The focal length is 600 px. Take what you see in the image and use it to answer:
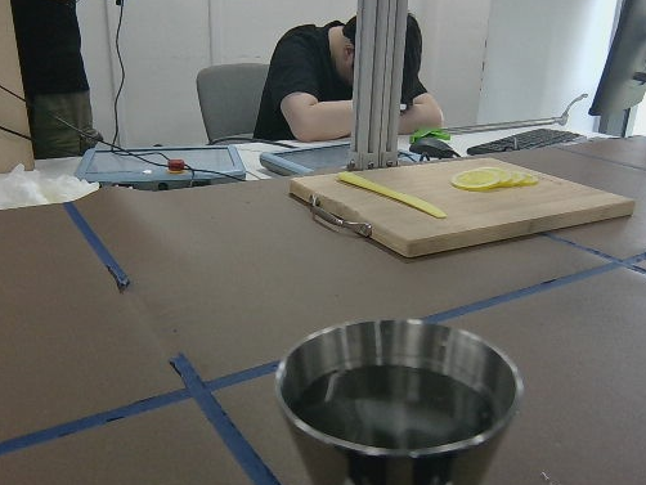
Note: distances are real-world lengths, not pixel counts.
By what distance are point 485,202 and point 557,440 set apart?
1.227 ft

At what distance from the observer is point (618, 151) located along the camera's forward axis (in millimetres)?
1038

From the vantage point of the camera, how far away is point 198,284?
1.553ft

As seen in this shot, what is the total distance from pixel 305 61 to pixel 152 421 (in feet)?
4.606

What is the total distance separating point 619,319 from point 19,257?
1.594 ft

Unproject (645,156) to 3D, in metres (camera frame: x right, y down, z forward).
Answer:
(0.552, -0.148, 1.009)

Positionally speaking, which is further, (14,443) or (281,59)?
(281,59)

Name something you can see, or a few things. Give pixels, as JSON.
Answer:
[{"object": "small steel jigger", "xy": [395, 440]}]

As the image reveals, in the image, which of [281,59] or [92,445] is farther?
[281,59]

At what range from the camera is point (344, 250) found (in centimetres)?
55.3

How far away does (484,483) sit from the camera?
27.5 centimetres

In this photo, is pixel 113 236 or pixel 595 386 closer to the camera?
pixel 595 386

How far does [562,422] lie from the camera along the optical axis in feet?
1.047

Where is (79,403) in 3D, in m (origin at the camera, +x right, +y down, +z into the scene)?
(-0.132, 0.087, 0.328)

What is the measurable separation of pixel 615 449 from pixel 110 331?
31.3 cm

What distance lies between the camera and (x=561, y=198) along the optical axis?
2.204 ft

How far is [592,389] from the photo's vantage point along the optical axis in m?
0.350

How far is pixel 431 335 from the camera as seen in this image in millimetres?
231
